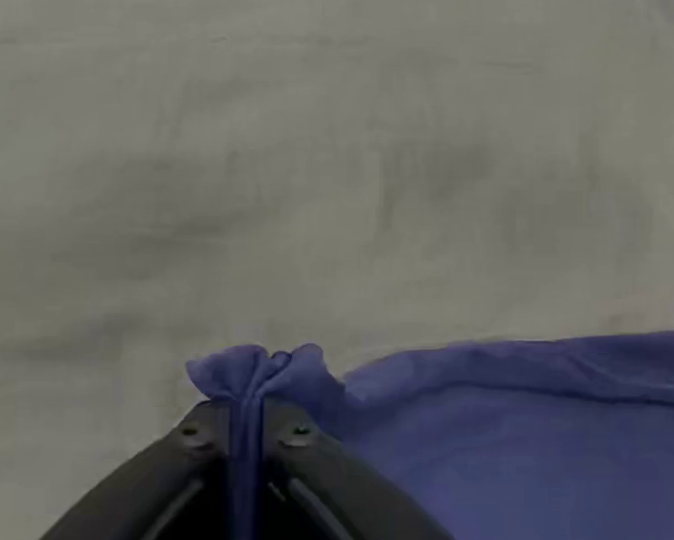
Q: Which of these two is further from the camera: point [130, 211], point [447, 3]?
A: point [447, 3]
Q: In terms of depth, which comes first from the camera: point [263, 183] or point [596, 398]?
A: point [596, 398]
Q: Distance between point [15, 174] and point [130, 211] please
Use inches. Digits only.
A: 2.6
